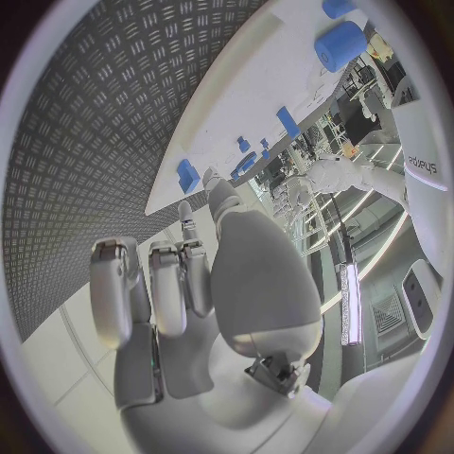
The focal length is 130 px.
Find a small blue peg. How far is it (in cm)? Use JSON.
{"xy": [187, 174], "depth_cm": 12.8}
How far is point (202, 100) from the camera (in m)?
0.076
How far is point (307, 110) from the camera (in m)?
0.217
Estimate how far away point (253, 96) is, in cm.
8.9
